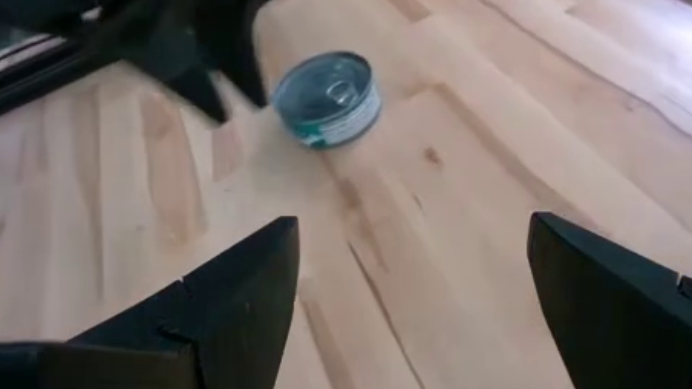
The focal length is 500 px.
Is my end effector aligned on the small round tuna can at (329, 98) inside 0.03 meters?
no

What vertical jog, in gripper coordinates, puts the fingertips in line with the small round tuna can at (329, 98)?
down: 0.037 meters

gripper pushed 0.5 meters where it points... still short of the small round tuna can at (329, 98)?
no

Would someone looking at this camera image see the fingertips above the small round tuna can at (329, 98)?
no

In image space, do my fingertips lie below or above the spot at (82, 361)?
above

